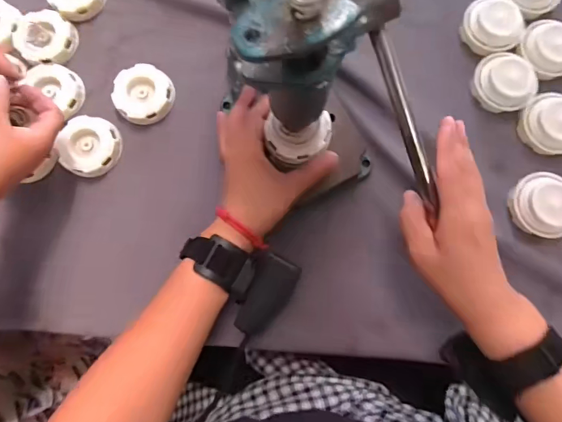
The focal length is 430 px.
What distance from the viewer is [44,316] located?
17.37 inches

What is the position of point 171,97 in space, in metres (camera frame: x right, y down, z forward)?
(-0.119, -0.125, 0.448)

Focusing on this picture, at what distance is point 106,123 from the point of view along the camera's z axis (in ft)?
1.445

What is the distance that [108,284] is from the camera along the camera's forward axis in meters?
0.451

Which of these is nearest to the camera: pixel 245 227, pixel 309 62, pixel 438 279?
pixel 309 62

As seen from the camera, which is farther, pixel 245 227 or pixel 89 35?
pixel 89 35

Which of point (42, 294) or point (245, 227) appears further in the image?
point (42, 294)

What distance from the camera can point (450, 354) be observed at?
39.8cm

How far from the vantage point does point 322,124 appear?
38.0 cm

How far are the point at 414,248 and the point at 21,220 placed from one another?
0.387 meters

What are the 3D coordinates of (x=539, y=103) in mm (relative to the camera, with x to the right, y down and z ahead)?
(266, -112, 428)

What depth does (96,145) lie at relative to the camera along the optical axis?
440mm

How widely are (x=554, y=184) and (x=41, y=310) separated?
20.37 inches

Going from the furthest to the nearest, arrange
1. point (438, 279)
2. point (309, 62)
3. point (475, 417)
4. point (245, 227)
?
1. point (475, 417)
2. point (245, 227)
3. point (438, 279)
4. point (309, 62)

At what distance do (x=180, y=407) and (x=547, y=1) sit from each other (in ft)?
2.003

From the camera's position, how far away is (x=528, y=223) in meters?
0.427

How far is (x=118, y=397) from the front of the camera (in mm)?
327

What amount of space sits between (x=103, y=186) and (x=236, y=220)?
17.2cm

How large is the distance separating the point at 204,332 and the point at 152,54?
29.3 cm

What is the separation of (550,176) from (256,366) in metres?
0.359

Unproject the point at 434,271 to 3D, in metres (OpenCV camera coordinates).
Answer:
(0.122, 0.045, 0.349)

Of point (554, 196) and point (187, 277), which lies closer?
point (187, 277)

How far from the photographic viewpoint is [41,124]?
368mm
